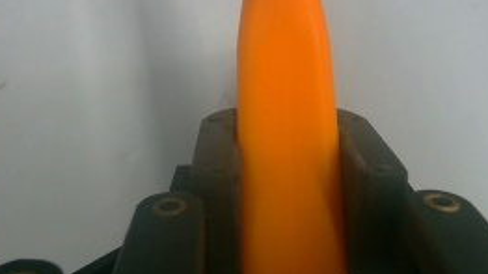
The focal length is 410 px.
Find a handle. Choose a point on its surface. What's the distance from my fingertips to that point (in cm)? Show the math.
Where the fingertips would meet: pixel (282, 180), depth ~ 11.2 cm
Handle: pixel (285, 66), depth ~ 8.3 cm
Forward = object depth - fingertip depth = 8.3 - 11.2 = -2.9 cm
Right of the fingertips ~ -0.2 cm
Down from the fingertips ~ -2.5 cm
Total distance = sqrt(forward**2 + right**2 + down**2) = sqrt((-2.9)**2 + (-0.2)**2 + (-2.5)**2) = 3.8 cm
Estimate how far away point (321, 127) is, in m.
0.085
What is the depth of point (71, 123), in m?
0.134
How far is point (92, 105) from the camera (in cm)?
13.8
